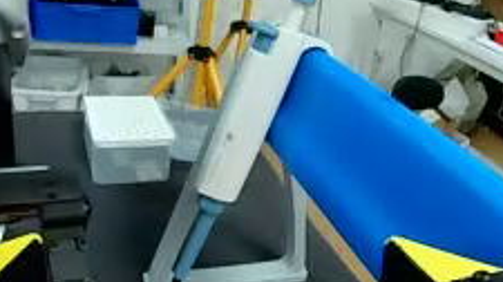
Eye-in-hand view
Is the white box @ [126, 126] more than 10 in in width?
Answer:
no
